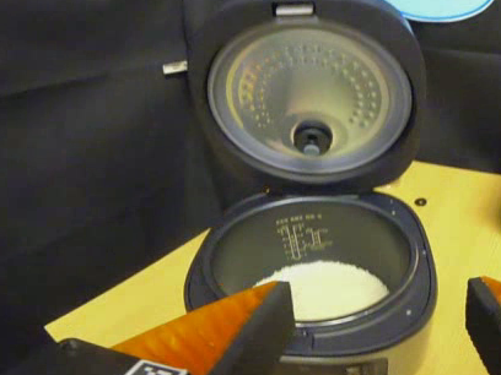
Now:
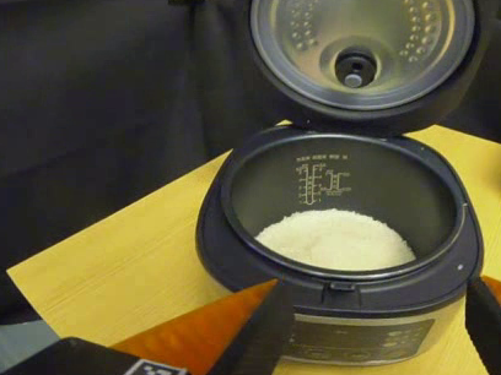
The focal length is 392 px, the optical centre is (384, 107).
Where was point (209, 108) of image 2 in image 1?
[219, 173]
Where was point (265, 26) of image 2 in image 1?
[225, 111]
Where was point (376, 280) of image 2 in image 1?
[332, 326]
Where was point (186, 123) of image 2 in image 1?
[199, 188]
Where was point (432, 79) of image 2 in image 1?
[384, 139]
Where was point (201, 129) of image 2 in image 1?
[216, 192]
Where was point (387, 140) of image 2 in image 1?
[356, 197]
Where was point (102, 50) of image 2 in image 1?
[110, 125]
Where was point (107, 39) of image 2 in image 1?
[113, 115]
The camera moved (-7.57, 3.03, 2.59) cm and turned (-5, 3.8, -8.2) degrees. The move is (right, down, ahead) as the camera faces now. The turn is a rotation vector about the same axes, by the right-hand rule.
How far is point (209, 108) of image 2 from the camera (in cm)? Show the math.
Same point in image 1: (219, 173)
Lens distortion: too large to triangulate
Estimated depth ≈ 101.3 cm
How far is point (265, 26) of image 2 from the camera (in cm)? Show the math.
Same point in image 1: (225, 111)
Lens distortion: too large to triangulate
Estimated depth ≈ 34.6 cm
